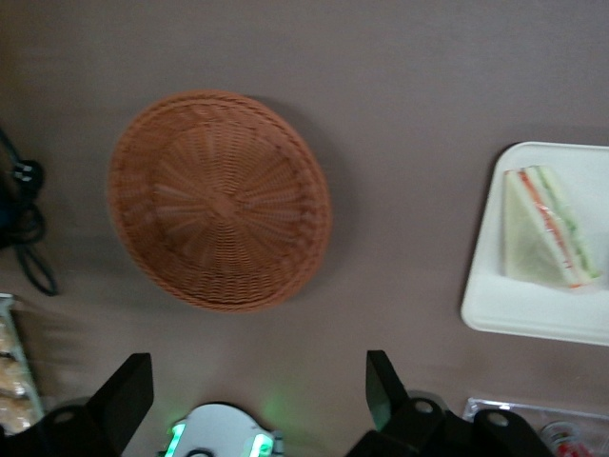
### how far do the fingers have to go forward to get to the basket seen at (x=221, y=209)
35.5 cm

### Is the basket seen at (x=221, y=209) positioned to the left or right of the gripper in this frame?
left

